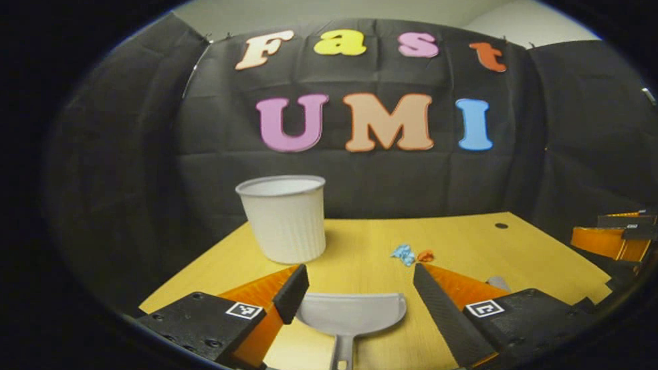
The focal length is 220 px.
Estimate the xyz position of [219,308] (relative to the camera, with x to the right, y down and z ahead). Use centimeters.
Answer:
(-5.2, 6.2, 7.2)

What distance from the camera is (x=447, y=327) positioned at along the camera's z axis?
6.6 centimetres

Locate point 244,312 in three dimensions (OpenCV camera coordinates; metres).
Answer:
(-0.039, 0.062, 0.072)

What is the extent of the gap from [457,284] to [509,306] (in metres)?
0.044

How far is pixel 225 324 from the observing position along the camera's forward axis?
2.37 inches

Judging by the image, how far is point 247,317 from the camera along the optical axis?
0.069m

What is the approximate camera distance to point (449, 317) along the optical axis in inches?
2.67

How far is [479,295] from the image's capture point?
0.249 feet

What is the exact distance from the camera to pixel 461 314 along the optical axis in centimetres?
6.2

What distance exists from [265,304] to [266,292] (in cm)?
1.5

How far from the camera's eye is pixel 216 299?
0.080m

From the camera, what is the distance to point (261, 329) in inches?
2.83
